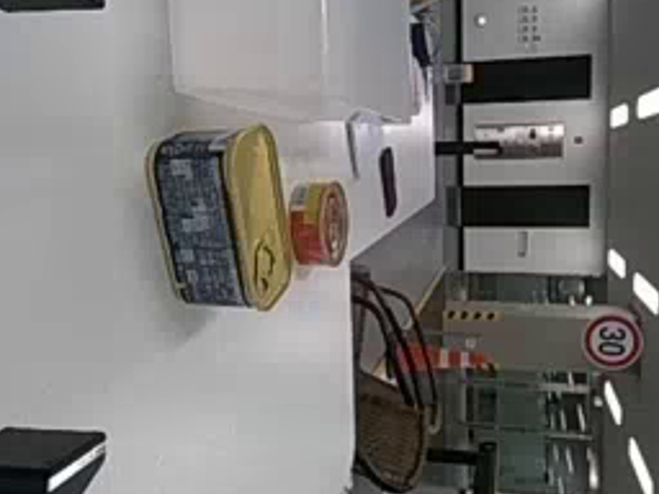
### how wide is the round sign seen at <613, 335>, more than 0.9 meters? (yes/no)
no

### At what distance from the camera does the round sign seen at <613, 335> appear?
approximately 4.58 meters

